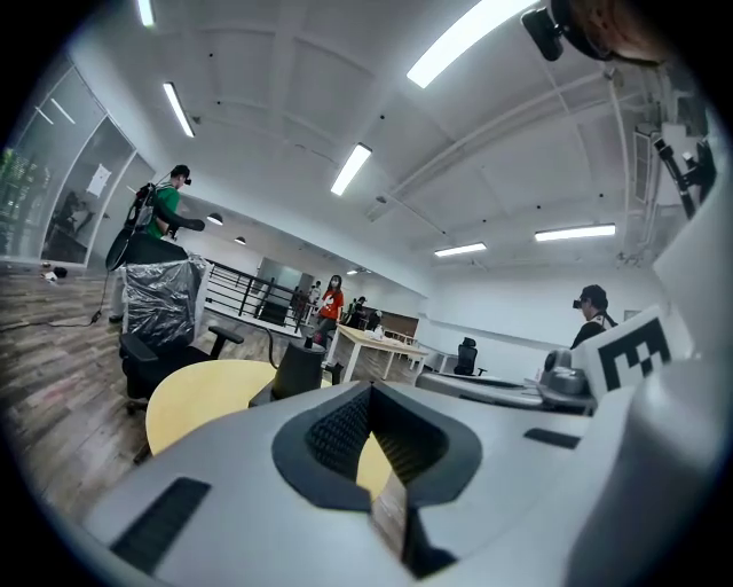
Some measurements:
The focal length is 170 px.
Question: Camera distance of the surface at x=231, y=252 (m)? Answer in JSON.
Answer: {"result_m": 4.64}

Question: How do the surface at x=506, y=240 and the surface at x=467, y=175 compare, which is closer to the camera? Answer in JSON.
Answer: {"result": "surface at x=467, y=175"}

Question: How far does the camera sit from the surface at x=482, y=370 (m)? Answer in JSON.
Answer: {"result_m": 3.30}

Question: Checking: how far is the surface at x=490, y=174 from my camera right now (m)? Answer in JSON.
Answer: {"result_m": 2.07}

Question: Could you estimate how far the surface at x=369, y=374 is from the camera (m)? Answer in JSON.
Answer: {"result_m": 3.11}

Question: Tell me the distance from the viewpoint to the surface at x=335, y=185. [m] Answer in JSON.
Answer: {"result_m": 2.64}

